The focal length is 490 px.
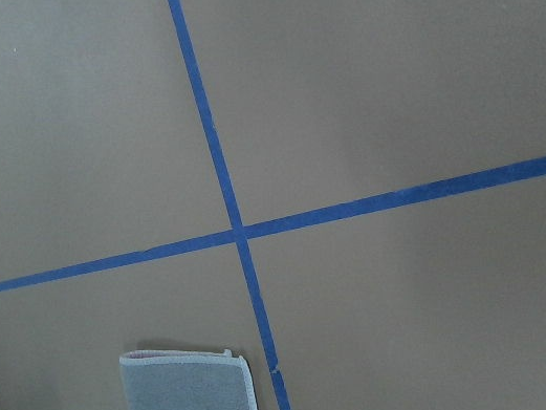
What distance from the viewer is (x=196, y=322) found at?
15.34 inches

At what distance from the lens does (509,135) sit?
0.909 ft

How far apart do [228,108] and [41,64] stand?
8.08 inches

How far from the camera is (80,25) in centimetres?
40.5

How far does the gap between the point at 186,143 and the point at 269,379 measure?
0.190 meters

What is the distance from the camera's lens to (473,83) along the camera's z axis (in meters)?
0.282

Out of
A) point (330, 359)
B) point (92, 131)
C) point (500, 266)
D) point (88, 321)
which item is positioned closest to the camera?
point (500, 266)

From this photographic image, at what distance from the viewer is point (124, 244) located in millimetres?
416

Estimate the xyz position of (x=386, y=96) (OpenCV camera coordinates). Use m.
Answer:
(0.070, -0.067, 0.304)

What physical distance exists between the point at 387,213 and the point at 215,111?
0.473 feet

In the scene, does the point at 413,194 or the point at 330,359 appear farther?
the point at 330,359

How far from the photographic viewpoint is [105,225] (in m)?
0.423

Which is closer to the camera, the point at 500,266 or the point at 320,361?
the point at 500,266

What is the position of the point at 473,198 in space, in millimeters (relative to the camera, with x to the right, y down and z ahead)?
(117, -4, 289)

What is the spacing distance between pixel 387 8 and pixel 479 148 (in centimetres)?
10.0

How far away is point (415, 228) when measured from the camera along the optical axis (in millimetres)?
306

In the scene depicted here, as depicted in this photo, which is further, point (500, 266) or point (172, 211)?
point (172, 211)

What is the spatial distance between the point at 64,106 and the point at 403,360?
0.348 metres

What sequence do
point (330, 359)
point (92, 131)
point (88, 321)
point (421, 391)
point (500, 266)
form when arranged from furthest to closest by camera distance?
point (88, 321) → point (92, 131) → point (330, 359) → point (421, 391) → point (500, 266)

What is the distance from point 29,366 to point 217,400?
23.6 centimetres

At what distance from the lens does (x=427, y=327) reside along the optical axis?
12.27 inches

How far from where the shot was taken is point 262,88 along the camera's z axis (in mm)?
338

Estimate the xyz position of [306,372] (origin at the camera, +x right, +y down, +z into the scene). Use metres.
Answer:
(0.024, 0.120, 0.352)
